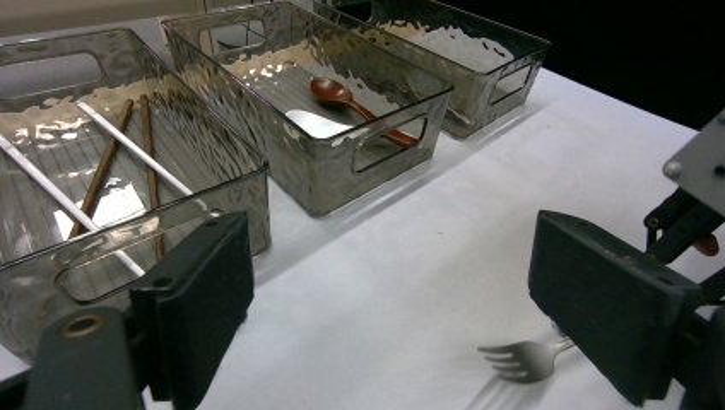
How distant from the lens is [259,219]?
244mm

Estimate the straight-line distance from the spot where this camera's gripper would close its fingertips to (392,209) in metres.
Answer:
0.20

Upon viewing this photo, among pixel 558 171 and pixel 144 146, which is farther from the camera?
pixel 558 171

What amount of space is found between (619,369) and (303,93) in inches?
16.46

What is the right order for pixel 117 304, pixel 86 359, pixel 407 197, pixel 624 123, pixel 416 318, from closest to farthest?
pixel 86 359 → pixel 117 304 → pixel 416 318 → pixel 407 197 → pixel 624 123

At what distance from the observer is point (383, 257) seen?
10.97 inches

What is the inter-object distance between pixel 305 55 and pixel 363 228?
11.15 inches

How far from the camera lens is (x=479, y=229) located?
309 mm

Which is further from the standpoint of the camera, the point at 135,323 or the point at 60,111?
the point at 60,111

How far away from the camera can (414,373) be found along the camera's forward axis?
21.9cm

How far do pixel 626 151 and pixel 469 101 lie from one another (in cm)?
20.7

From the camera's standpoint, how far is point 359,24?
433mm

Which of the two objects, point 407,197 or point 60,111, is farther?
point 60,111

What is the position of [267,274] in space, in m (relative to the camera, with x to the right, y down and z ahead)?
(-0.066, 0.048, 0.258)

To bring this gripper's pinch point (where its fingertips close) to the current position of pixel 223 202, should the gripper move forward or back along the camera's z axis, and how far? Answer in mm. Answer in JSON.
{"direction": "forward", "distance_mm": 100}

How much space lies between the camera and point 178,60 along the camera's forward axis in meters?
0.38

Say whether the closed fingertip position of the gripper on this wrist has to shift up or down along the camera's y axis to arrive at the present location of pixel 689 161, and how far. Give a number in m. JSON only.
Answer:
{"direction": "up", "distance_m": 0.031}

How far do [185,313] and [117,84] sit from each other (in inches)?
15.78

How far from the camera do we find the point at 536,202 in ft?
1.12

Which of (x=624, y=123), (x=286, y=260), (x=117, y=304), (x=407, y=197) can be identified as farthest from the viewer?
(x=624, y=123)

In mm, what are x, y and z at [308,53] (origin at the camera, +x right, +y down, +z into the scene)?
(-68, -192, 468)

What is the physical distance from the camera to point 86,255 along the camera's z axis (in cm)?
17.6

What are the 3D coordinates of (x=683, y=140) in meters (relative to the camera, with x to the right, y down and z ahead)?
(0.395, -0.080, 0.452)

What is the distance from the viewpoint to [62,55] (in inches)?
12.70

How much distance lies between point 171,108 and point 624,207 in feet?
1.43

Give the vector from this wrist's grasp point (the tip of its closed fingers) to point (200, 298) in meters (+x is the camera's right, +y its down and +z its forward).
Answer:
(-0.039, 0.009, -0.047)

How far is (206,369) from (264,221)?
18.4cm
